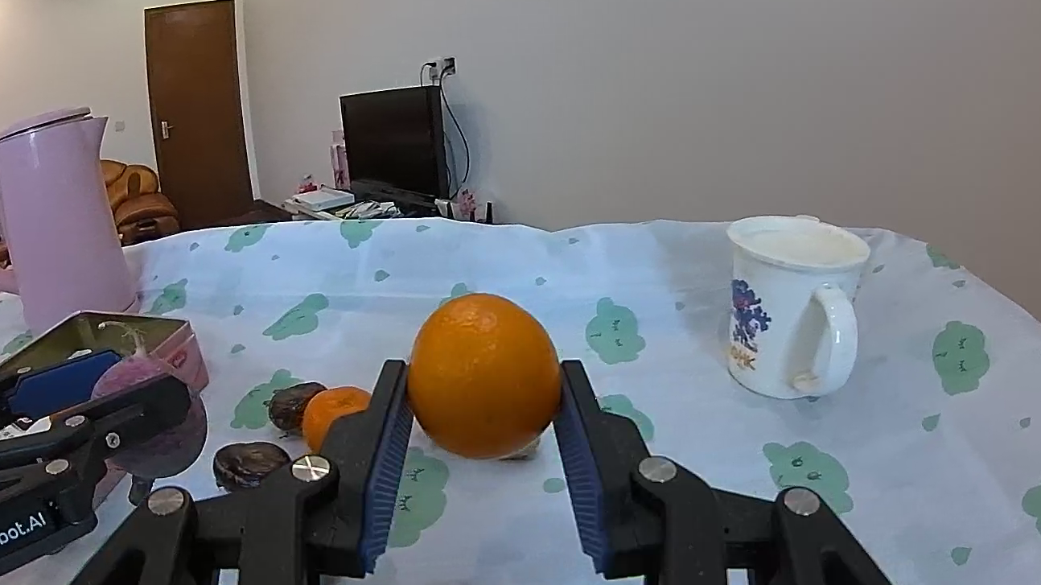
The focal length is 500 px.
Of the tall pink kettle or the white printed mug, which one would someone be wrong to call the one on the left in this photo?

the white printed mug

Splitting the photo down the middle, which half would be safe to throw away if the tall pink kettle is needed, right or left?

right

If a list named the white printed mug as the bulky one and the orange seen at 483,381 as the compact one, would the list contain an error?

no

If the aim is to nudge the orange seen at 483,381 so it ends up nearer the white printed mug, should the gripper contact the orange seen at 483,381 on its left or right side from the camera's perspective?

left

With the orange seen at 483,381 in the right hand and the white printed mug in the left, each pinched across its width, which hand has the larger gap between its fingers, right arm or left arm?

left arm

